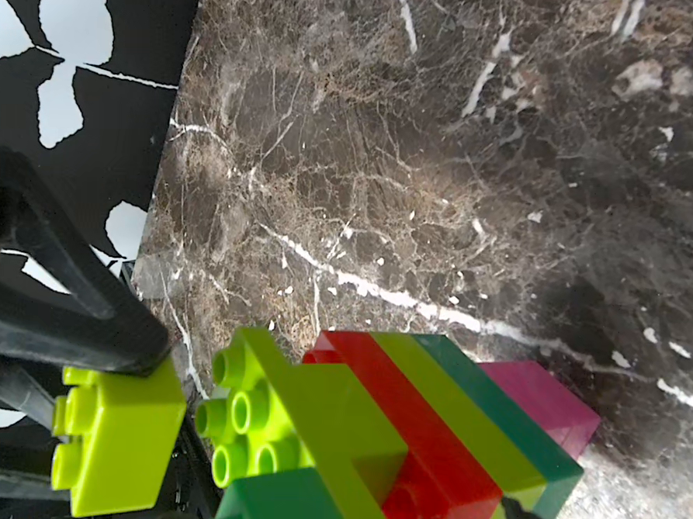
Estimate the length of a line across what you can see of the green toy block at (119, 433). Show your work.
Real span ≈ 3.3 cm
Edge pixels: (119, 374), (119, 511)
Apparent span = 511 - 374 = 137 px
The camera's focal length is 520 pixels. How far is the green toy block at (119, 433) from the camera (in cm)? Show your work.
Depth = focal length × real span / apparent span = 520 × 3.3 / 137 = 12.5 cm
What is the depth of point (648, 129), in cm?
18.3
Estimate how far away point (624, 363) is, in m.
0.181
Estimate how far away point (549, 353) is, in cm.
20.3
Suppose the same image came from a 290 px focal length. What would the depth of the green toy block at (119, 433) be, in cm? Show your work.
Depth = focal length × real span / apparent span = 290 × 3.3 / 137 = 7.0 cm
